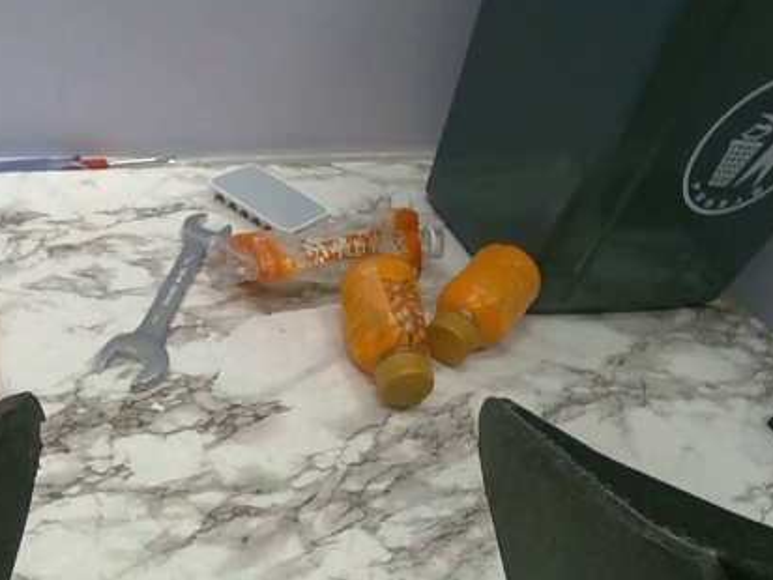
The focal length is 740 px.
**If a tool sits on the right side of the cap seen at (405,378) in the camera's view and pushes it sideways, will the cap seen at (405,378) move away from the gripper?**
no

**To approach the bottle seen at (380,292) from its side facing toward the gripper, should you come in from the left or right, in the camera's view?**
left

